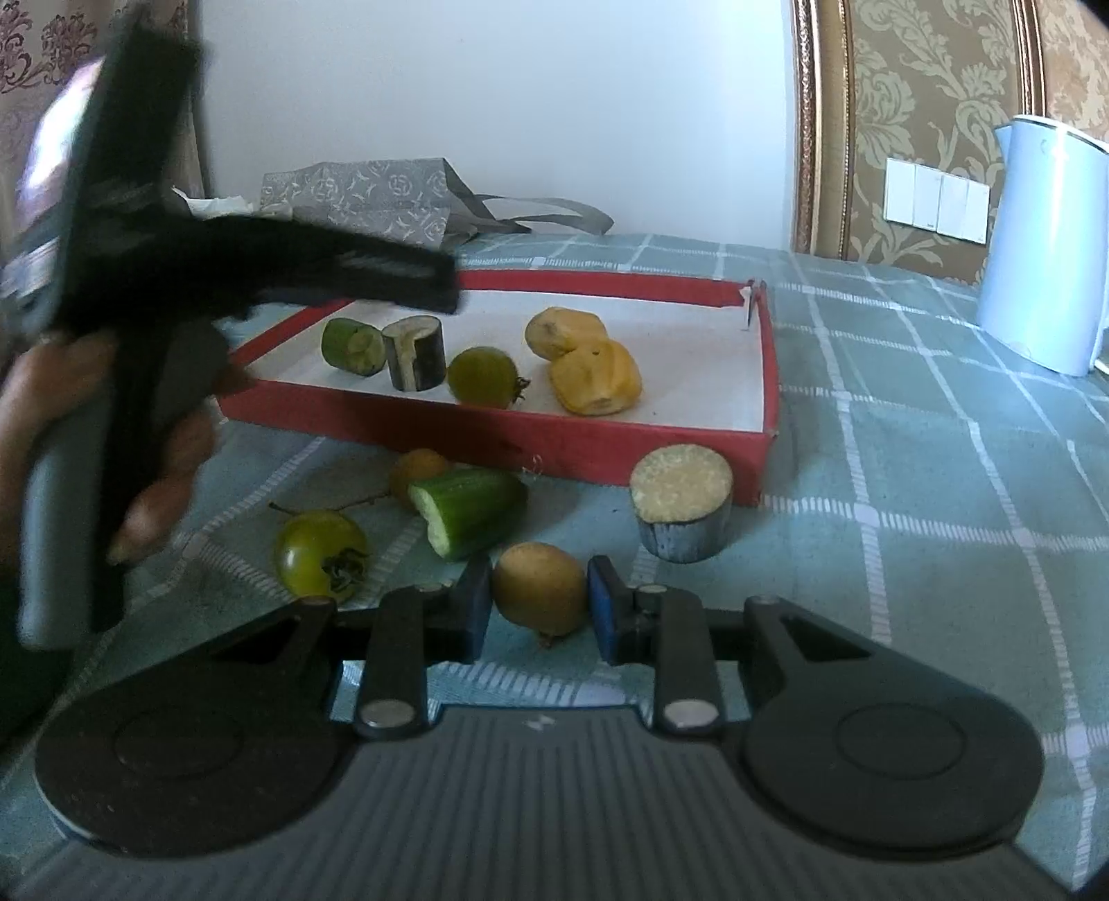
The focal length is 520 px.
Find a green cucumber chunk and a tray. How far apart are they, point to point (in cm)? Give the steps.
Green cucumber chunk: at (471, 508), depth ≈ 17.9 cm
Tray: at (699, 339), depth ≈ 32.9 cm
Difference across the image ≈ 15.9 cm
Depth difference = 32.9 − 17.9 = 15.0 cm
Straight-line distance = √(difference across the image² + depth difference²) = √(15.9² + 15.0²) = 21.9 cm
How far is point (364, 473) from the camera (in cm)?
23.9
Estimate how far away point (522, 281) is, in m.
0.383
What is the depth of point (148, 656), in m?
0.144
